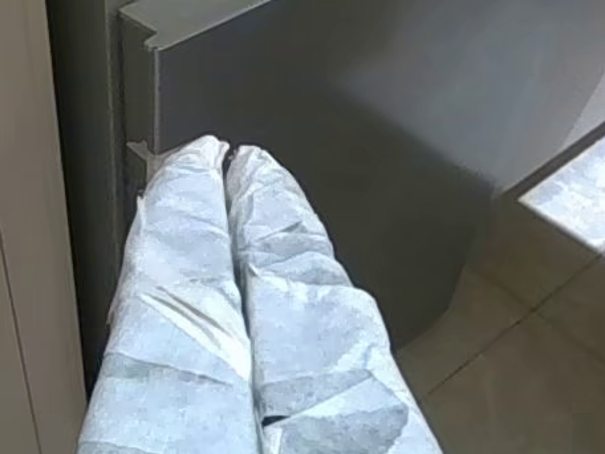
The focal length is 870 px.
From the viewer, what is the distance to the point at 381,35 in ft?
2.599

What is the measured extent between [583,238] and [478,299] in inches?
10.73

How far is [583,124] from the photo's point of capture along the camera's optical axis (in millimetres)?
1721

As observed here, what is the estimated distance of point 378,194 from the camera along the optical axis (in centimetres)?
98.7

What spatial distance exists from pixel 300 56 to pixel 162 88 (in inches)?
5.89

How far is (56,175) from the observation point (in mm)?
712

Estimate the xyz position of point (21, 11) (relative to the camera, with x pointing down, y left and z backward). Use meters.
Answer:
(-0.152, 0.196, -0.582)

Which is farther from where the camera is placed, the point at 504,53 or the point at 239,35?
the point at 504,53

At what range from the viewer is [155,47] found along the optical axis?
1.921 ft

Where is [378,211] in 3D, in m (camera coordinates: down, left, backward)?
(-0.019, -0.081, -1.017)

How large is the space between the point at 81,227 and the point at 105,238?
4.3cm

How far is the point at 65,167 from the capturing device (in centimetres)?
74.7

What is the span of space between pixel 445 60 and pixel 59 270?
442 mm

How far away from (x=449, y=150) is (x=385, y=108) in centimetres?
21.1

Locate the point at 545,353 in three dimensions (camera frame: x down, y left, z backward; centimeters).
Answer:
(19.9, -37.5, -146.8)

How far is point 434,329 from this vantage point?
1.472 m

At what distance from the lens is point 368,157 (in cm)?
91.5

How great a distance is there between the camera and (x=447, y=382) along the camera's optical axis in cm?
139.5

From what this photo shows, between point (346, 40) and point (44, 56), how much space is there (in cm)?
26.3
